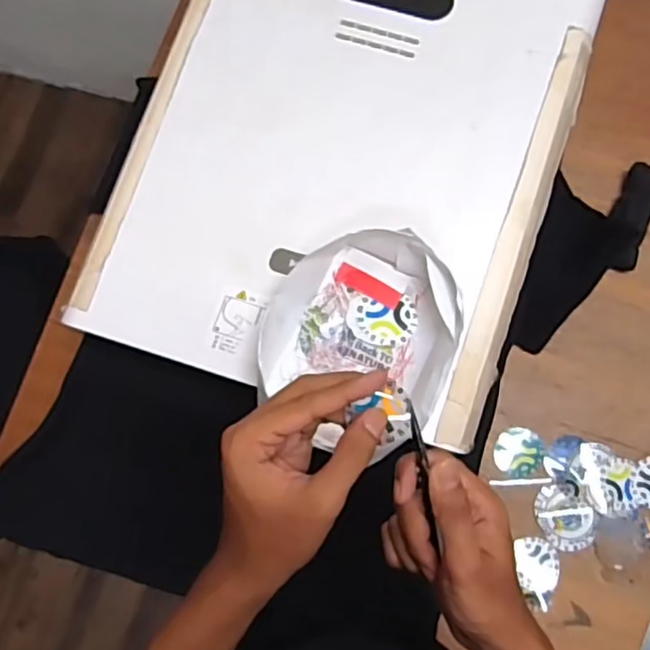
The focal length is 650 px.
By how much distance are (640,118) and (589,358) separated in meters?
0.315

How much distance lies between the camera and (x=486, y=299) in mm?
596

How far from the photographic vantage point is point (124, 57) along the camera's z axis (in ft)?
6.037

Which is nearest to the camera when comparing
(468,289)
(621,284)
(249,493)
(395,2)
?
(249,493)

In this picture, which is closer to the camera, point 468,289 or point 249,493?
point 249,493

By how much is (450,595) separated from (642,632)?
1.401ft

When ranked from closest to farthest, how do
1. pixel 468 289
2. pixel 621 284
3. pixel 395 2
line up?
pixel 468 289 < pixel 395 2 < pixel 621 284

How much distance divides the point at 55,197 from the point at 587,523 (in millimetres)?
1570

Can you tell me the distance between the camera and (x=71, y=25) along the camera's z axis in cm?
175.2

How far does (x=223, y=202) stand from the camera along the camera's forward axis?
64.7 cm

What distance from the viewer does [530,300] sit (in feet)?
2.464

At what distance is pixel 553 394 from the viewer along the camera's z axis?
2.400ft

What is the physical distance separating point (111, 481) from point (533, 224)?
19.76 inches

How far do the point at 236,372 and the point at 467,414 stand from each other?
21.4 centimetres

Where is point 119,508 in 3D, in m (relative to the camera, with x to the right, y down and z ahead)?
(-0.215, 0.194, 0.679)

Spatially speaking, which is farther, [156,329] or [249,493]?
[156,329]

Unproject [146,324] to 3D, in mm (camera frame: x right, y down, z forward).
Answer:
(-168, 1, 618)

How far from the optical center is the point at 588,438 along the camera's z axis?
0.719 m

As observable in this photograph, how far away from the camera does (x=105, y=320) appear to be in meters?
0.624

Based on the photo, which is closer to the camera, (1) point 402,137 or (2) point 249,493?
(2) point 249,493

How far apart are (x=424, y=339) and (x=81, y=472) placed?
396 millimetres

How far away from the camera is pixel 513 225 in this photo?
1.994 feet

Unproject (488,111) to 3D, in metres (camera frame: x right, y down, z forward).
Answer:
(0.160, -0.205, 0.636)
